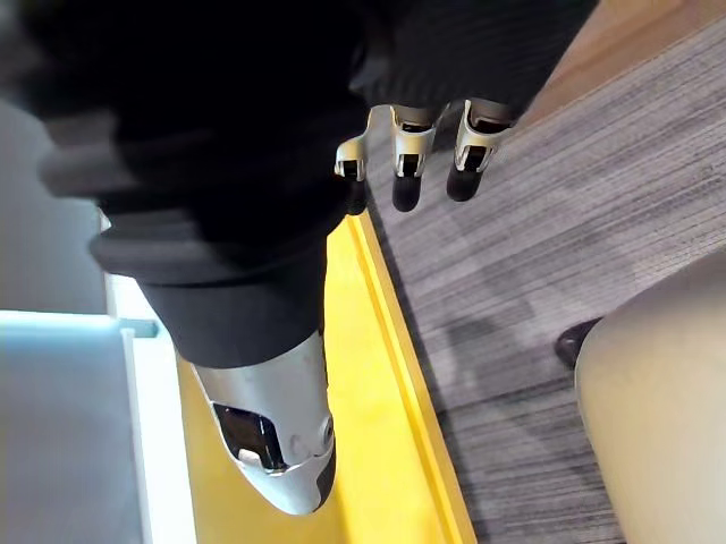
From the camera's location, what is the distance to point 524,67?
0.068m

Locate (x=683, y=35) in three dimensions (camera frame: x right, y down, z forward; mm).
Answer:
(498, -377, 503)

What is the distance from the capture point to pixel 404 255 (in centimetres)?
68.8

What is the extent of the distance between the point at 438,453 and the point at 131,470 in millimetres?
801

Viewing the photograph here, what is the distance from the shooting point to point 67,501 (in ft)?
2.332

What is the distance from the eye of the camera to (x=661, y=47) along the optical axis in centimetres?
51.5

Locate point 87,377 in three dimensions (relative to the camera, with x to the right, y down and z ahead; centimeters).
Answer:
(-64.6, 22.7, 82.9)

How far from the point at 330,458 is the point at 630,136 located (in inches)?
26.50

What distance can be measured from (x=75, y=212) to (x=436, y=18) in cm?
117.0

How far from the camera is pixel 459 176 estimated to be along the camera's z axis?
0.572ft

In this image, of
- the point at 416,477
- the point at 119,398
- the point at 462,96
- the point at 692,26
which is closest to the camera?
the point at 462,96

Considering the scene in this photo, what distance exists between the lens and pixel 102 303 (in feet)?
2.986

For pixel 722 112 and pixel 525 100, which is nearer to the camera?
pixel 525 100

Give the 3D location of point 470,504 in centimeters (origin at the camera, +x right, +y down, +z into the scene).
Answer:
(19.0, 36.3, 56.4)

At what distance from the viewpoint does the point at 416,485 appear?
0.415m

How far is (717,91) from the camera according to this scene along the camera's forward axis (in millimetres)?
475

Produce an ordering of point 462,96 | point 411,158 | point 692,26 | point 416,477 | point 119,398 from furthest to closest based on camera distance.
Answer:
1. point 119,398
2. point 692,26
3. point 416,477
4. point 411,158
5. point 462,96

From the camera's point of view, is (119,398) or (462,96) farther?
(119,398)

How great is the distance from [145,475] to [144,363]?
281mm

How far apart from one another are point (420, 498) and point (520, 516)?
9.23 inches

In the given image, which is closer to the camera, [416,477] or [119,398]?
[416,477]

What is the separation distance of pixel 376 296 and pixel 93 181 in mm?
449

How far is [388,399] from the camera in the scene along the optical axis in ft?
1.472
